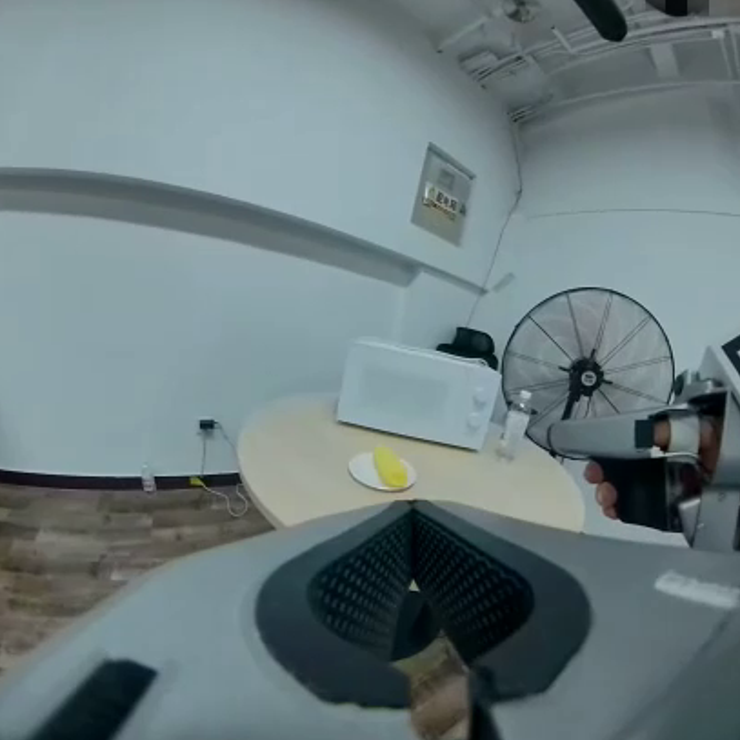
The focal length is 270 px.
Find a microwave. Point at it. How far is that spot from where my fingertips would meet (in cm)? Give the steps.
Where the fingertips would meet: at (418, 496), depth ~ 11.0 cm
Microwave: at (399, 390), depth ~ 79.4 cm
Ahead = object depth - fingertip depth = 79.4 - 11.0 = 68.4 cm
Right of the fingertips ~ -1.0 cm
Down from the fingertips ~ 0.4 cm
Distance = sqrt(ahead**2 + right**2 + down**2) = sqrt(68.4**2 + (-1.0)**2 + 0.4**2) = 68.4 cm
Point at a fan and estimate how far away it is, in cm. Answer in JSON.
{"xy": [588, 353], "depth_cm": 110.0}
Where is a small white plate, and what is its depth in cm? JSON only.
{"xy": [362, 466], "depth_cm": 60.2}
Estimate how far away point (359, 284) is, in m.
1.590
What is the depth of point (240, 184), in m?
0.961
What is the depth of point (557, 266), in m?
1.695
